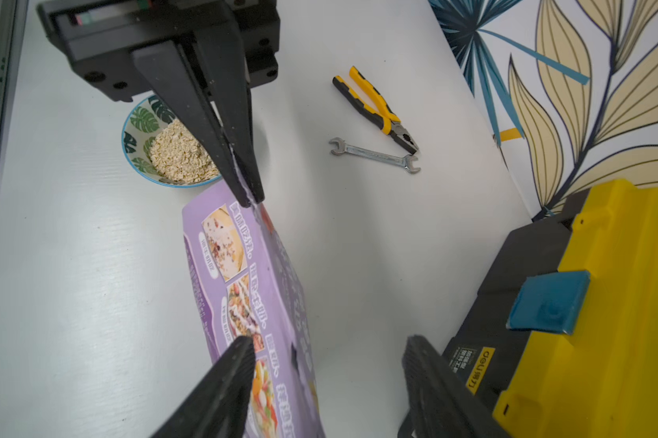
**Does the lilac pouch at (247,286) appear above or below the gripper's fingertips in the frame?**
The lilac pouch at (247,286) appears above the gripper's fingertips in the frame.

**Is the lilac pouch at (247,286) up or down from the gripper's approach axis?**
Go down.

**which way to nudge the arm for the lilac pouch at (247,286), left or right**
From what I can see, left.

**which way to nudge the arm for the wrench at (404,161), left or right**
From what I can see, right.

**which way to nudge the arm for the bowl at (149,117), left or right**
From what I can see, left.

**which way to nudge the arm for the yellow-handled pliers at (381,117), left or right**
From what I can see, right.

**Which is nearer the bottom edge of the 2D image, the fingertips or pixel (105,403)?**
Pixel (105,403) is nearer the bottom of the 2D image than the fingertips.

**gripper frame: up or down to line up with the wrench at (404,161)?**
It's down in the gripper's frame.

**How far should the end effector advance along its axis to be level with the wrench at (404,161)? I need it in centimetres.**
34.1 cm.

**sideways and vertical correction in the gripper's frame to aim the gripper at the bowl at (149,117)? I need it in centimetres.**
Move the gripper 21.1 cm left and 2.8 cm up.

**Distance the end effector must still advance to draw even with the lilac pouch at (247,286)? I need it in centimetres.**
Approximately 5.8 cm.

